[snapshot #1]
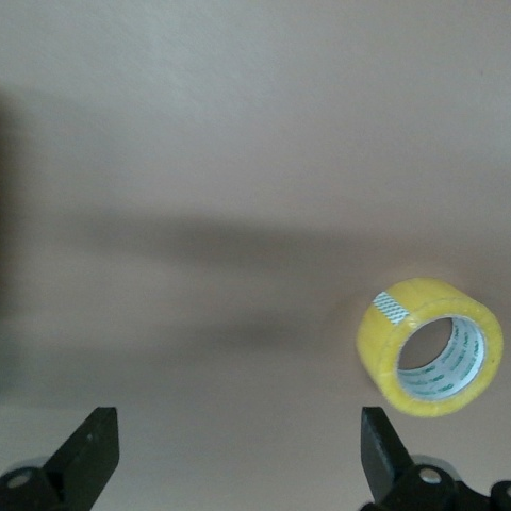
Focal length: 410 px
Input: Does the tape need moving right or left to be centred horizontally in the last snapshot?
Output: Left.
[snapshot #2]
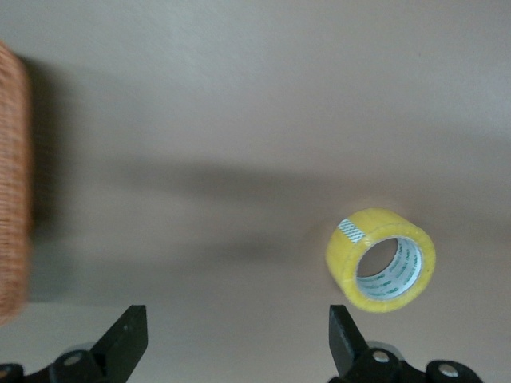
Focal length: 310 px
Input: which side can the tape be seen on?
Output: Right.
